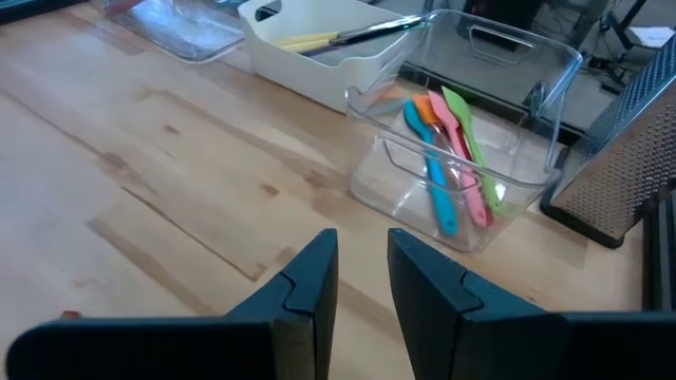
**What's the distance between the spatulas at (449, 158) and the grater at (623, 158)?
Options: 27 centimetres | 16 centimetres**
16 centimetres

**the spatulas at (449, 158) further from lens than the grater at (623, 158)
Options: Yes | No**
No

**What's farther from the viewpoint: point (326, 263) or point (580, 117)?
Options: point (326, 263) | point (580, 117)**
point (580, 117)

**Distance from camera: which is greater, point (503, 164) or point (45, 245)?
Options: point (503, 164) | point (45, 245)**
point (503, 164)

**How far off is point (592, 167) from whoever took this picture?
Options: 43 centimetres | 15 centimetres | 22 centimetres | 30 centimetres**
30 centimetres

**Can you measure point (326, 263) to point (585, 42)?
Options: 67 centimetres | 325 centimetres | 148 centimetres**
325 centimetres

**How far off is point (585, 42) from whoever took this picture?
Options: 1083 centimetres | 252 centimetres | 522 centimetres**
252 centimetres

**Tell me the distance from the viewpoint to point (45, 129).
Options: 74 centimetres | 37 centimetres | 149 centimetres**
37 centimetres

